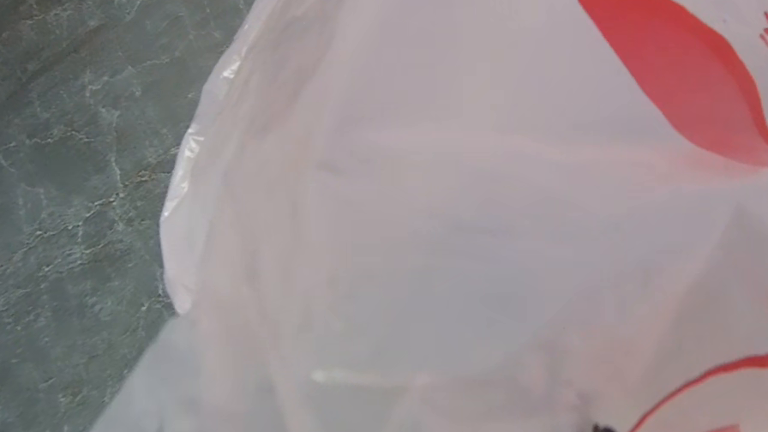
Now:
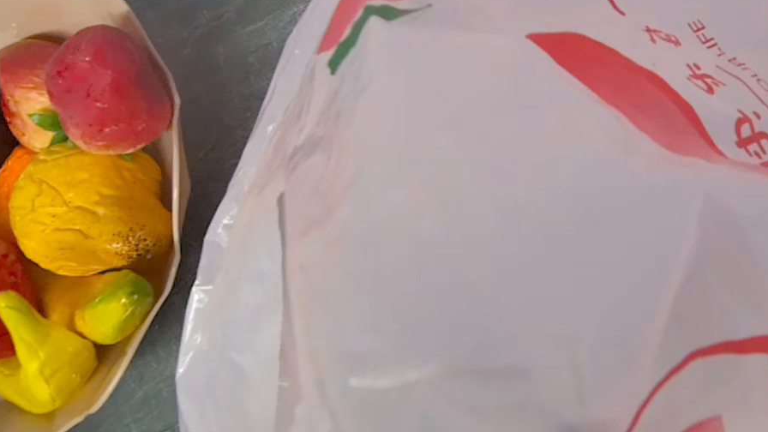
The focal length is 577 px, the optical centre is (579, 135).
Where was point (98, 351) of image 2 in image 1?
moved
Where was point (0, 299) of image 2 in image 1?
moved
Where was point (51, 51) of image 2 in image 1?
moved
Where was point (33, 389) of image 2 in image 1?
moved
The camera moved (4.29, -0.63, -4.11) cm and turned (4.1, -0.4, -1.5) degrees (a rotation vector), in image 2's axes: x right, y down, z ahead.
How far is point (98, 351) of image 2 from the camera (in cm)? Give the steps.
In image 1: it moved, so can't triangulate
Depth by eye ≈ 29.0 cm
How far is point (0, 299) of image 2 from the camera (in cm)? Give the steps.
In image 1: it moved, so can't triangulate
Depth by eye ≈ 26.7 cm
